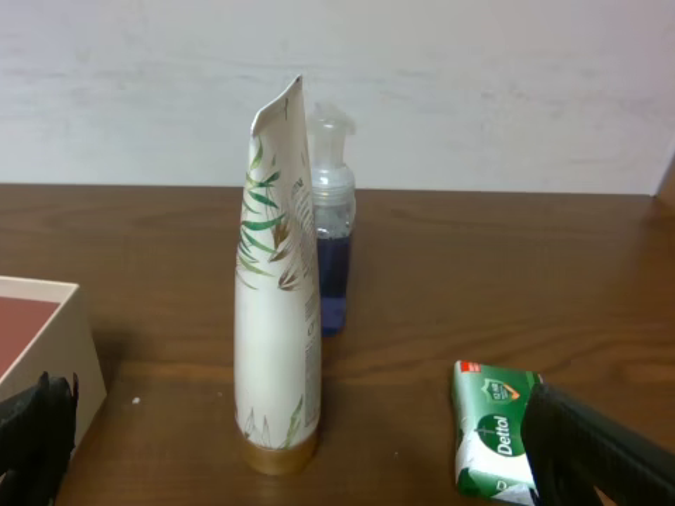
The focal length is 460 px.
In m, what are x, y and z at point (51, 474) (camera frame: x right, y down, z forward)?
(-0.056, 0.043, 0.083)

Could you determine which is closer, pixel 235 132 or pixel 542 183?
pixel 235 132

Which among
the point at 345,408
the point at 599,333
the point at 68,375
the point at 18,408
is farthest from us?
the point at 599,333

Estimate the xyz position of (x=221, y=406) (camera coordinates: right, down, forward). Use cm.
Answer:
(-7.7, 10.2, 29.8)

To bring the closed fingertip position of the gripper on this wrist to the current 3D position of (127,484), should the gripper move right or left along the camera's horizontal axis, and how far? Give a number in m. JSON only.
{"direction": "left", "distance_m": 0.109}

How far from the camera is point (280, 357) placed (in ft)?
0.71

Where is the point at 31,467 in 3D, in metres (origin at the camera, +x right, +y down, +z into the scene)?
(-0.057, 0.040, 0.079)

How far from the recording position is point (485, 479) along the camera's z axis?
0.25 meters

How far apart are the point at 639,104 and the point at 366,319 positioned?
489 mm

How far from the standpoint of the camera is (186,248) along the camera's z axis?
460 millimetres

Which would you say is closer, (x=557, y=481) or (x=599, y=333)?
(x=557, y=481)

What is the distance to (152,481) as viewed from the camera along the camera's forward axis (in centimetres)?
24.8

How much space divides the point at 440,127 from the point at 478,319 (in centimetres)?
28.8

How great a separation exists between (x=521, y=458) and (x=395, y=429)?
7.5cm

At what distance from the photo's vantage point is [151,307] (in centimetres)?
37.6

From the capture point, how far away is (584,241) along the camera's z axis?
0.55 m

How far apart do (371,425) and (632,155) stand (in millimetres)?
568

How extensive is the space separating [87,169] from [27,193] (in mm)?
78

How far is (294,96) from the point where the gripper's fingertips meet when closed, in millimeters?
124

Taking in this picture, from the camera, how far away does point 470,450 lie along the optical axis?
10.39 inches

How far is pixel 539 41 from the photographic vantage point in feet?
1.82

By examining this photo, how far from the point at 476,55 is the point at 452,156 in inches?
4.93

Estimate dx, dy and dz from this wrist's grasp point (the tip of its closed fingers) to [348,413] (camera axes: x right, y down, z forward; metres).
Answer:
(0.015, 0.072, 0.210)

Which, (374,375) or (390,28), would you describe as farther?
(390,28)

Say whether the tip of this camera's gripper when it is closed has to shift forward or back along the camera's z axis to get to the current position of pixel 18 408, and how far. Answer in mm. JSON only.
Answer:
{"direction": "back", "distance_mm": 20}

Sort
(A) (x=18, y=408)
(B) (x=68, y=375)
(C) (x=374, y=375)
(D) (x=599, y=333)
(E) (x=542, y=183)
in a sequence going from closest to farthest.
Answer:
(A) (x=18, y=408), (B) (x=68, y=375), (C) (x=374, y=375), (D) (x=599, y=333), (E) (x=542, y=183)

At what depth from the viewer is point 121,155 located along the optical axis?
1.824 ft
